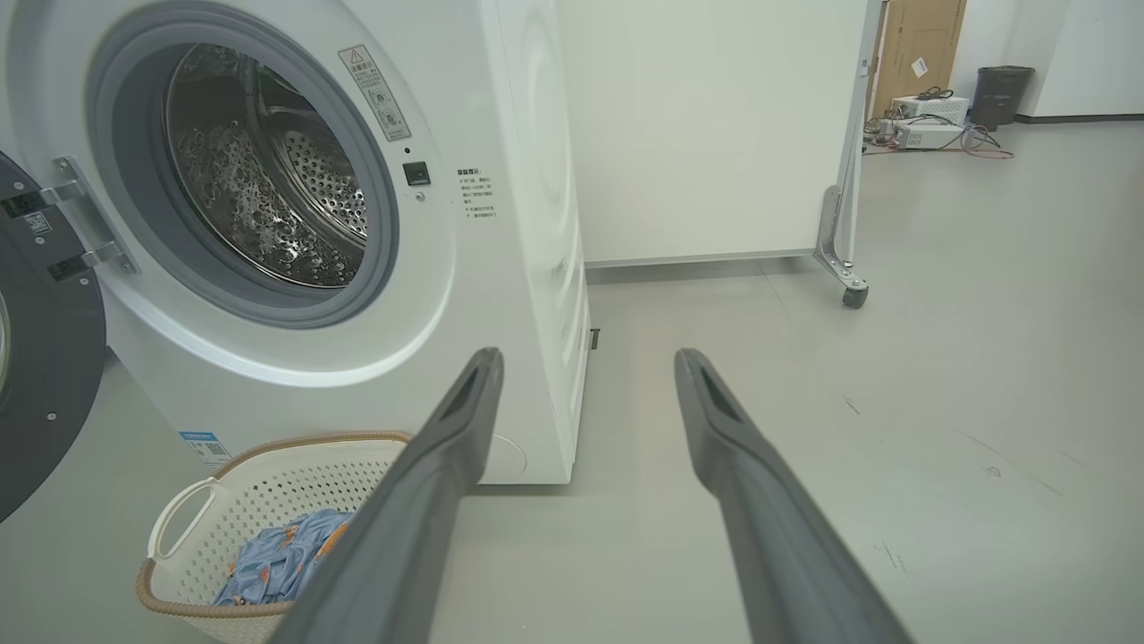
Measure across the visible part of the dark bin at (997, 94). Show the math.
Actual size ≈ 24.1 cm
Edge pixels: (976, 84), (1019, 104)
Size in the image = √((1019 − 976)² + (104 − 84)²) = 47 px
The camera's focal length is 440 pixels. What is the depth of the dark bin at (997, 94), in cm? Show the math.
Depth = focal length × actual size ÷ size in the image = 440 × 24.1 ÷ 47 = 225.6 cm
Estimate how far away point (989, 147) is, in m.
1.897
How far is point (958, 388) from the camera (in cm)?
71.7
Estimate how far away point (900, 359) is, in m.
0.799
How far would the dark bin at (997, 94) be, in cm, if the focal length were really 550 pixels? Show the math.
Depth = focal length × actual size ÷ size in the image = 550 × 24.1 ÷ 47 = 282.0 cm
